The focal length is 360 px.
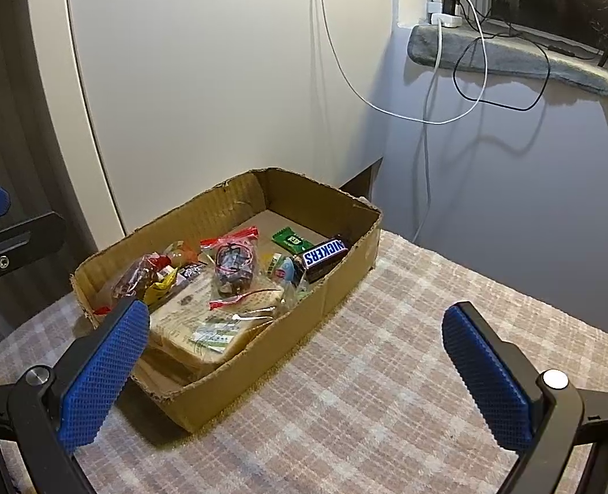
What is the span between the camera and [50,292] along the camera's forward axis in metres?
0.448

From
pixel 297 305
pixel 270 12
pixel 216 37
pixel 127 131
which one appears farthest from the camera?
pixel 270 12

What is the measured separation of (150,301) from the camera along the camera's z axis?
0.278 m

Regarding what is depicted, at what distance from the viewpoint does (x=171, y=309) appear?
0.276 m

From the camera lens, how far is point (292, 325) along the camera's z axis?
264 mm

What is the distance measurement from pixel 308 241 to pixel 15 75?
41.1 cm

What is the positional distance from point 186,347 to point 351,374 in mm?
131

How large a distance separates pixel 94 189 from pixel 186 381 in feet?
0.702

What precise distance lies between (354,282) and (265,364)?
123 millimetres

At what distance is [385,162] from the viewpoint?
2.781 ft

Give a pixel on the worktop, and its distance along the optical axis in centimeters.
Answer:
(348, 413), 25.0 centimeters

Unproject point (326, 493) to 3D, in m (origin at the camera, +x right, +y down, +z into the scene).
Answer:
(0.016, 0.169, 0.200)

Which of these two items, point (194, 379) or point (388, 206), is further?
point (388, 206)

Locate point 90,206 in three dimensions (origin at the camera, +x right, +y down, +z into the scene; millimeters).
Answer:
(-223, -36, 323)

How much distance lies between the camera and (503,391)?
2.84 inches

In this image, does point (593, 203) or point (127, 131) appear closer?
point (127, 131)

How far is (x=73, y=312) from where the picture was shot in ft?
1.024

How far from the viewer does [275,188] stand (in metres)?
0.423
